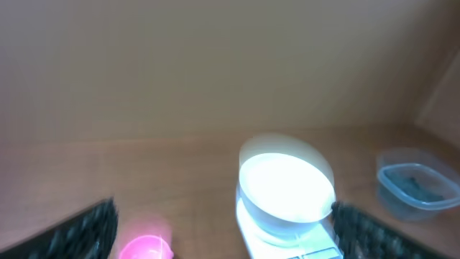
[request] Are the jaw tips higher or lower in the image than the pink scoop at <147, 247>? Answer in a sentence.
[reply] In the image, the jaw tips appear higher than the pink scoop at <147, 247>.
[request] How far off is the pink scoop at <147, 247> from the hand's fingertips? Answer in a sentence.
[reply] From the fingertips, the distance to the pink scoop at <147, 247> comes to 34.4 centimetres.
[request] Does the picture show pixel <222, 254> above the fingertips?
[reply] No.
